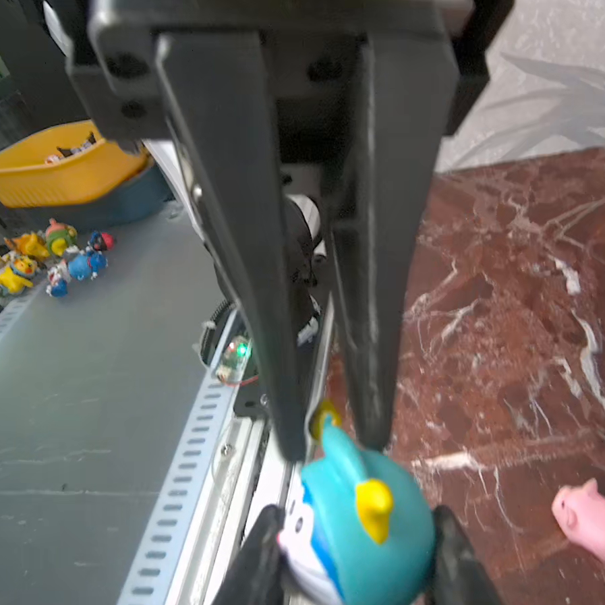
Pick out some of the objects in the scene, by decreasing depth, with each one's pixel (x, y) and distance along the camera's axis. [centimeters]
- dark blue plastic bin: [143, 195], 73.1 cm
- yellow toy figurine: [59, 237], 70.6 cm
- yellow toy figurine: [31, 245], 70.2 cm
- blue toy figurine: [80, 268], 65.0 cm

